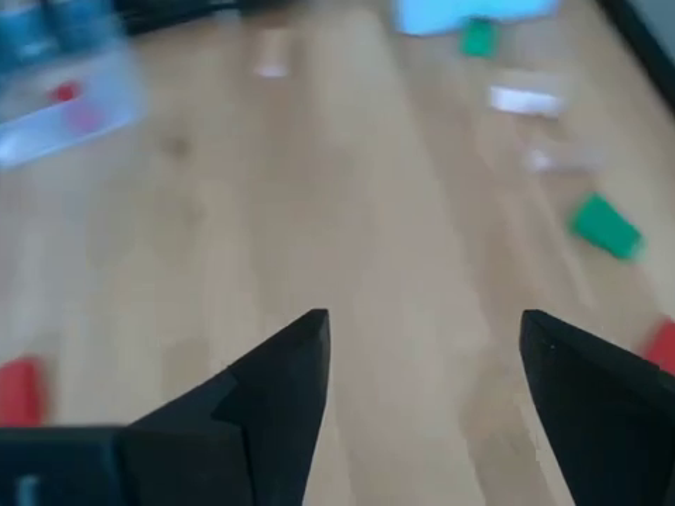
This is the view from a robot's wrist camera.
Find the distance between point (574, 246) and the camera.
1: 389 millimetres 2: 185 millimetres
1
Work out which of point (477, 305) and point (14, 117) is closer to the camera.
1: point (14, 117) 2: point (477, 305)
2
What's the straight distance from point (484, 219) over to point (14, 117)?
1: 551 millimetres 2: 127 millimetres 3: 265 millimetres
1
